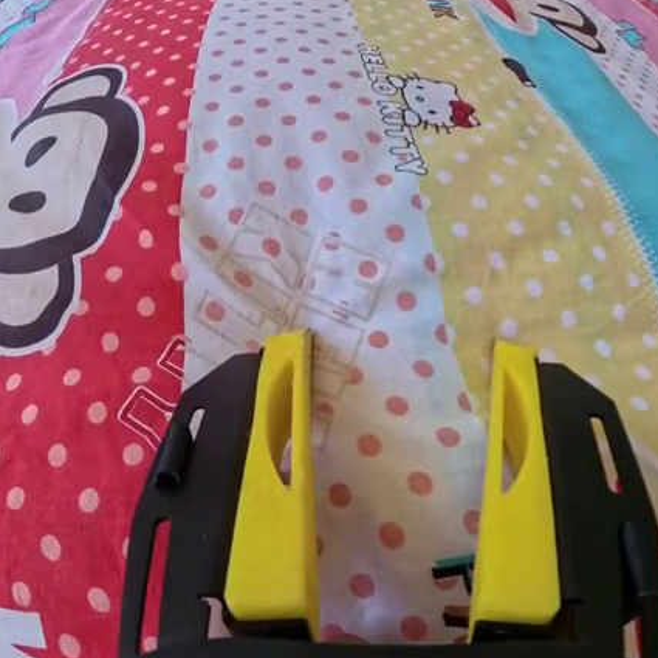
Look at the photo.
Query: Could you work out the distance between the point at x=634, y=171 and the point at x=381, y=140?
(a) 24.5 in (b) 7.1 in (c) 13.2 in
Result: (b)
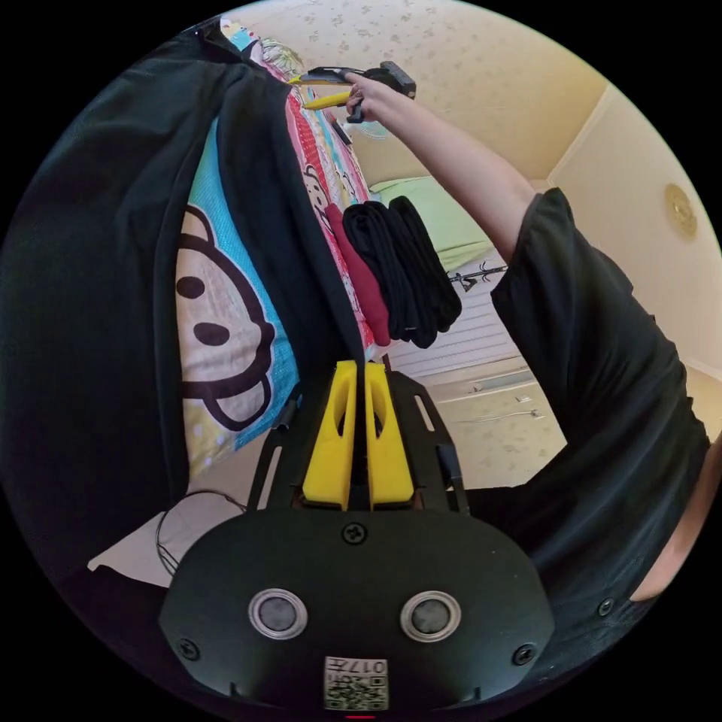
Query: Could you work out the distance between the point at x=190, y=250 and the point at x=382, y=223?
(a) 28.2 in (b) 18.3 in
Result: (b)
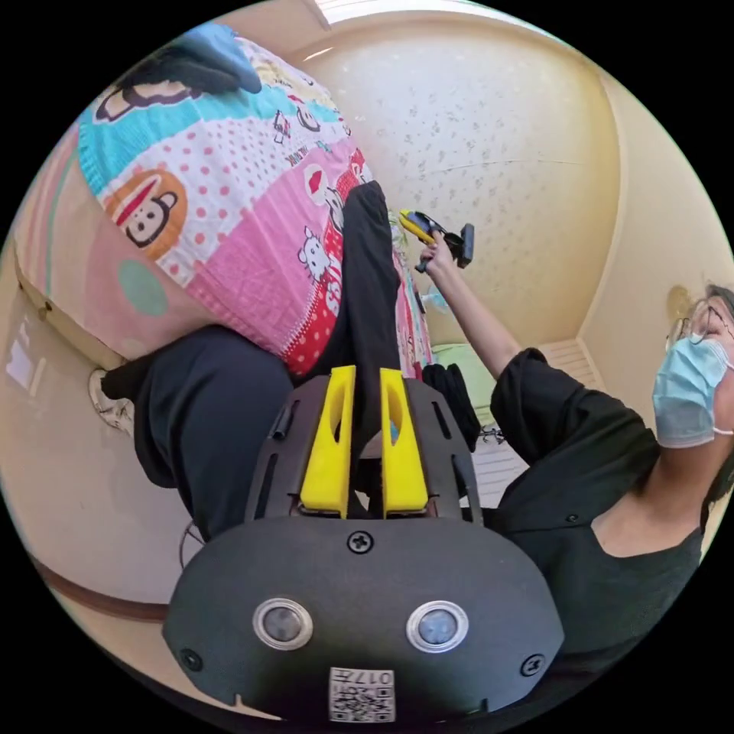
Query: Could you work out the distance between the point at x=342, y=313 and the point at x=500, y=472?
(a) 174.1 in (b) 357.4 in (c) 121.5 in (d) 249.4 in
Result: (c)
